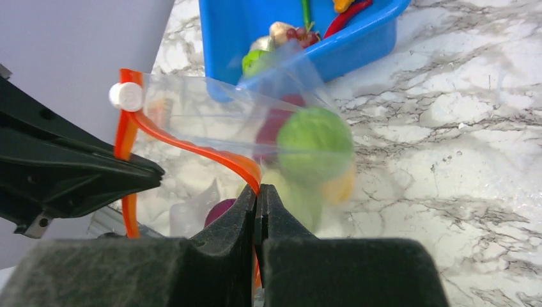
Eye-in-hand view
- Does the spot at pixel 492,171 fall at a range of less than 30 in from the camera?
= yes
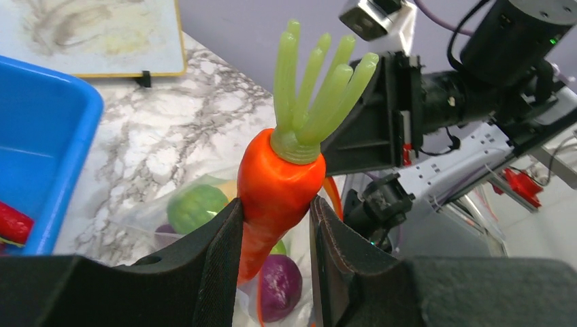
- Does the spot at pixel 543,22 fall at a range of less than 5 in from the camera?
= no
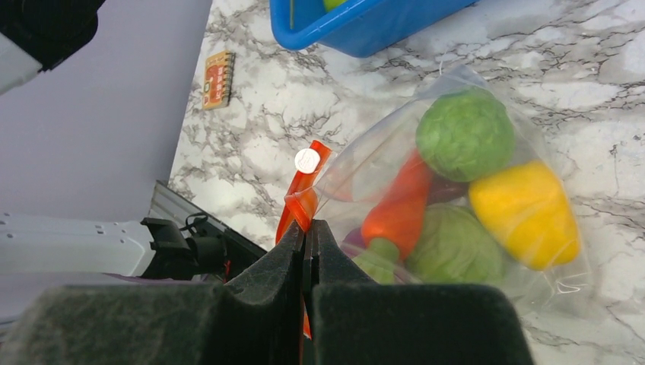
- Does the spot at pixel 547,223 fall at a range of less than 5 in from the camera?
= no
